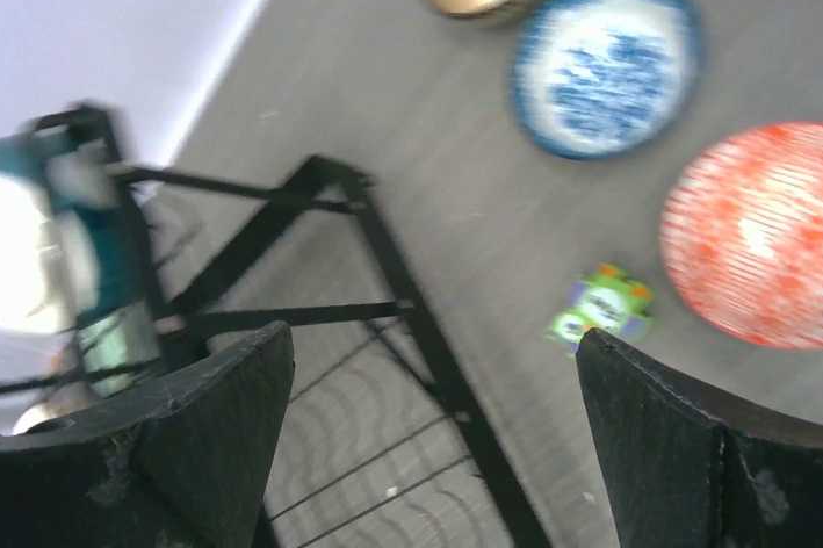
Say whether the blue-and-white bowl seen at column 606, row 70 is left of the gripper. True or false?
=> false
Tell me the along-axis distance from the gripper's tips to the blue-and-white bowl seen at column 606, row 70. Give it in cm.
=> approx. 24.8 cm
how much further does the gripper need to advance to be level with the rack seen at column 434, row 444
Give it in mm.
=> approx. 75 mm
